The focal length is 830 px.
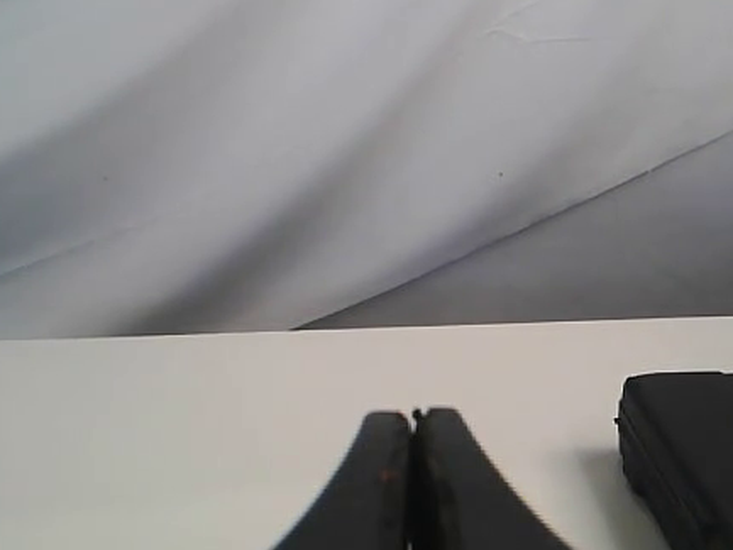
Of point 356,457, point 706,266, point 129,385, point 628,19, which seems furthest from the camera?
point 706,266

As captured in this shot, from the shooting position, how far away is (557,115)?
2.968 ft

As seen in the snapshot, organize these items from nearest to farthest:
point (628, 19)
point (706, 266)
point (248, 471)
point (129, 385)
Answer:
point (248, 471)
point (129, 385)
point (628, 19)
point (706, 266)

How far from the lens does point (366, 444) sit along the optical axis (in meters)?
0.10

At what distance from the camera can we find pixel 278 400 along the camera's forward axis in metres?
0.60

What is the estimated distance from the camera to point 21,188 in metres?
0.91

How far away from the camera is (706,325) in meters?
0.69

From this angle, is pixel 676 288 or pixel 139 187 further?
pixel 676 288

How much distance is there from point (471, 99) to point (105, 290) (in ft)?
1.50

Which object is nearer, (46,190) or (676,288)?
(46,190)

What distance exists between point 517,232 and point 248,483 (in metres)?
0.54

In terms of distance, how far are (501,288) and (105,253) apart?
45.0 cm

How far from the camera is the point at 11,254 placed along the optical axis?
0.93m

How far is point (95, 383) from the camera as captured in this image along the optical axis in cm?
63.4

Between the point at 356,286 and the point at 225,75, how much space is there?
0.27 meters

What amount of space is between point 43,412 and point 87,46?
43.0 cm

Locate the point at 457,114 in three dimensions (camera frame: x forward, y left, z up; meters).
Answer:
(0.898, -0.099, 0.174)

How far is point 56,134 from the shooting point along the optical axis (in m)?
0.89

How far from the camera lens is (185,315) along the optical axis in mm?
963

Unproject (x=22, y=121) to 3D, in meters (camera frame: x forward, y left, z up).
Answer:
(0.888, 0.355, 0.159)

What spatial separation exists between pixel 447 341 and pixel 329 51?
0.36 meters

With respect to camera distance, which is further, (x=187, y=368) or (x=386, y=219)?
(x=386, y=219)

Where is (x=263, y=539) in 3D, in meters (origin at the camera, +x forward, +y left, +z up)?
(0.458, 0.056, -0.144)
